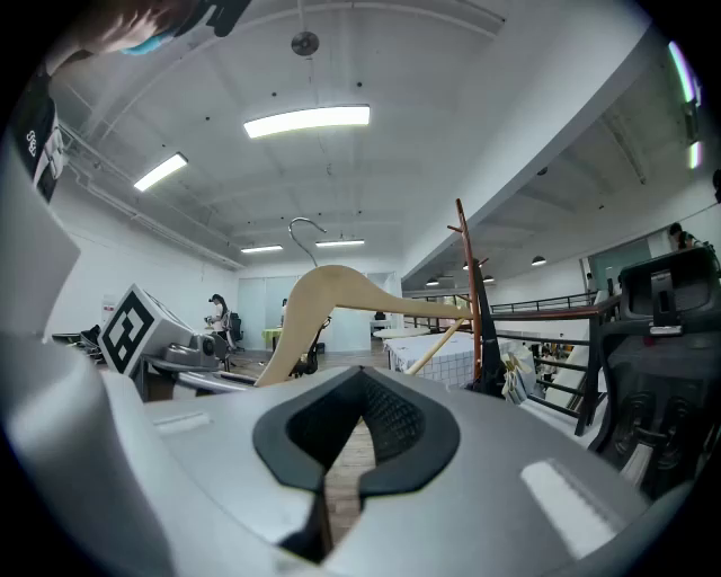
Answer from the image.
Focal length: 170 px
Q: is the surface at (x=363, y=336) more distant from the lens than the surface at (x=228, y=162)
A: Yes.
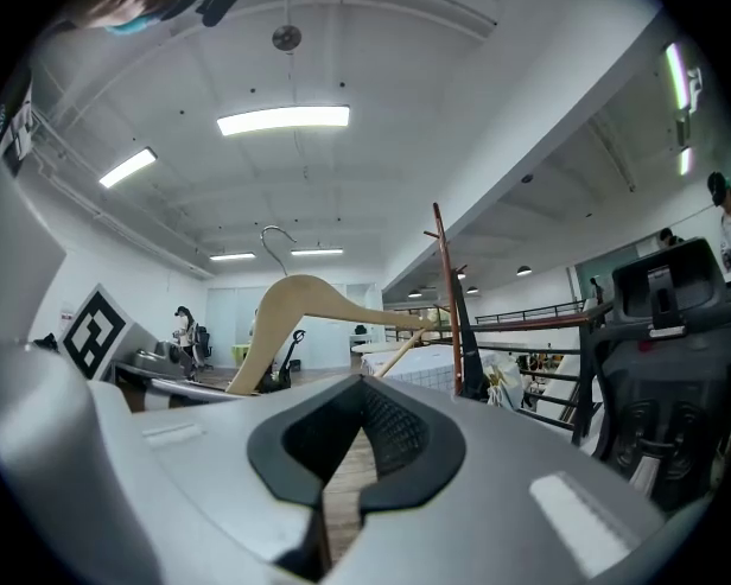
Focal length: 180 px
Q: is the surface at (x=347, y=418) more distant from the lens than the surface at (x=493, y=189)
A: No.
